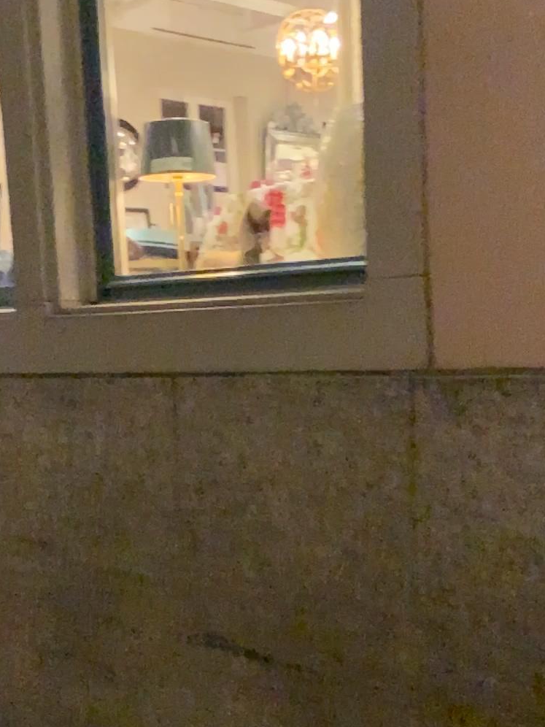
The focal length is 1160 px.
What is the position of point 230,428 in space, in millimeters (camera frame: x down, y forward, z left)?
(137, 2441, 88)

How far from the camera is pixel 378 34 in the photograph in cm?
216

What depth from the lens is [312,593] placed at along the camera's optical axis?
231 cm

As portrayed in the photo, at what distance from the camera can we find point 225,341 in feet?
8.04

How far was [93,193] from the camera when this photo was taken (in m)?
2.88

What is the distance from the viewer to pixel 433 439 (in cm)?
212

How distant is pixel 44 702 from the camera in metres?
2.87

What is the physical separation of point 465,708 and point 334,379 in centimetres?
67

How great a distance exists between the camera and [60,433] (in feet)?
9.15

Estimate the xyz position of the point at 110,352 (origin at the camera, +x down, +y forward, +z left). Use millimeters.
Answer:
(-24, 2663, 368)

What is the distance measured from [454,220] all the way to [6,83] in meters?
1.34

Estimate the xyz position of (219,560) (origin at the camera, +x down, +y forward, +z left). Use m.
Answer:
(0.42, 2.47, 0.11)

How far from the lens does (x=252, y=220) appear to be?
2.68 metres

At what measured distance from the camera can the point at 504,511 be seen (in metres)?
2.02
